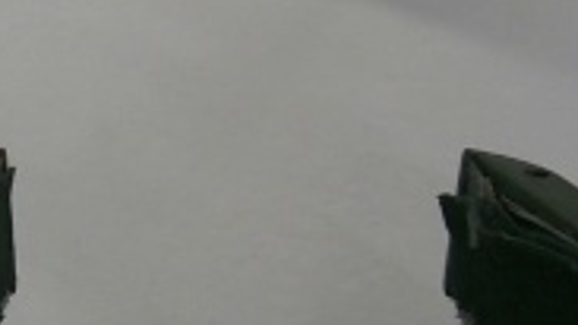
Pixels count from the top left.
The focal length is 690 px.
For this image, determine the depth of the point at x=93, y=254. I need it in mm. 183 mm.
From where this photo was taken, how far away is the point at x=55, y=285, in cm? It's roughly 17.8 cm from the lens.
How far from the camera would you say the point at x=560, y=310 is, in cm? The point at x=560, y=310 sits about 8.0 cm away.
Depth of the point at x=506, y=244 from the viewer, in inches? Approximately 3.4 in.
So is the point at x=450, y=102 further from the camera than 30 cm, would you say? nope
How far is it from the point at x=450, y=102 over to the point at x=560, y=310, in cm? I'd say 13.7 cm.
